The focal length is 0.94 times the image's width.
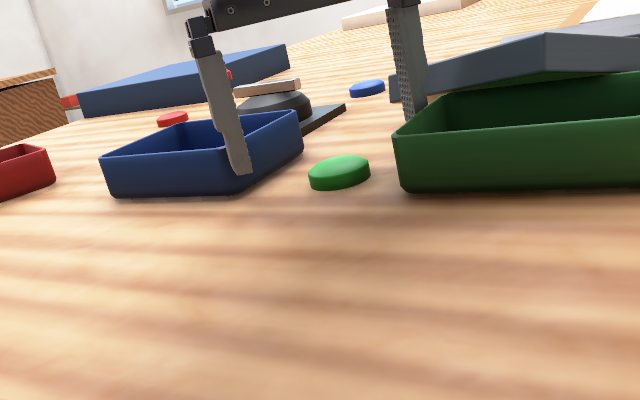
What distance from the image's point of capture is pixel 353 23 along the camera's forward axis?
5.447 ft

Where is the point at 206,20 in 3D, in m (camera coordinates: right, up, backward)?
(-0.067, 0.105, -0.355)

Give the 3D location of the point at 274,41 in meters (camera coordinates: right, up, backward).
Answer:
(-0.258, 0.898, -3.434)

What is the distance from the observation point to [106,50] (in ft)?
13.41

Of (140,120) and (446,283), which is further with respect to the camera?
(140,120)

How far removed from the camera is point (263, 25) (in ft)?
11.25

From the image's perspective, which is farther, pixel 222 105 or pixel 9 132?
pixel 9 132

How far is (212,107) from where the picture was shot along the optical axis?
356mm

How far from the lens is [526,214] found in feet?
0.92

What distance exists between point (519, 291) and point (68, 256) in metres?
0.27

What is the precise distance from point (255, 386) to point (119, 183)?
29.7 centimetres

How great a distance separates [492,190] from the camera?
31.2 centimetres

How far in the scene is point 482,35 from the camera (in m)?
0.93

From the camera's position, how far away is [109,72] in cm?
415.3

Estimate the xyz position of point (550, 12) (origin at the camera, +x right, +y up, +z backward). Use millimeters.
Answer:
(391, 318, -1027)

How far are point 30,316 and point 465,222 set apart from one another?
0.21 m

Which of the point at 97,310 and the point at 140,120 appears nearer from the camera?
the point at 97,310

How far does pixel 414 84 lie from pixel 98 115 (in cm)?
76.8

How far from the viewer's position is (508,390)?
0.17 meters

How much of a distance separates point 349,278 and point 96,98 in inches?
33.95

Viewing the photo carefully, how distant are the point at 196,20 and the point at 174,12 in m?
3.60

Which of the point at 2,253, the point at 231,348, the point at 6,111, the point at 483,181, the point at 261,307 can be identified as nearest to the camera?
the point at 231,348

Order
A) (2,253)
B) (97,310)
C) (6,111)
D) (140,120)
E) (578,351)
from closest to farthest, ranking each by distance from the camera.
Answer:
(578,351)
(97,310)
(2,253)
(140,120)
(6,111)
